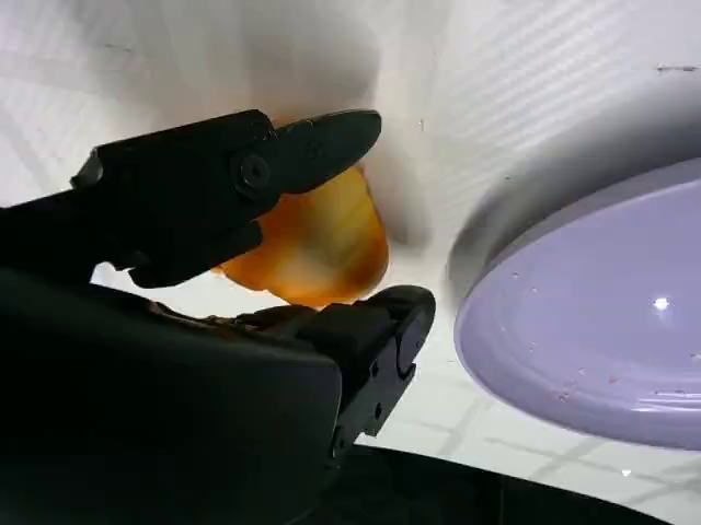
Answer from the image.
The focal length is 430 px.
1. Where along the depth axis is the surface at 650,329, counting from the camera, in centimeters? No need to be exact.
About 19 cm.
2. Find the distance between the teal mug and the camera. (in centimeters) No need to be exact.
No teal mug in this image.
